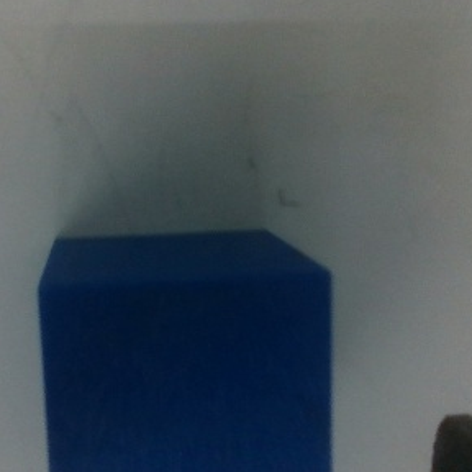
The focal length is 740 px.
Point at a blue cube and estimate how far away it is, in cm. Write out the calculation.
Location: (186, 394)
Edges: (44, 403), (329, 387)
Size in pixels = sqrt((329 - 44)^2 + (403 - 387)^2) = 285 px
Real size ≈ 4.8 cm
Depth = focal length * real size / size in pixels = 740 * 4.8 / 285 = 12.5 cm
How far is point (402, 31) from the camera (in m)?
0.160
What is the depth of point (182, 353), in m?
0.116
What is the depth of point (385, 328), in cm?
17.4
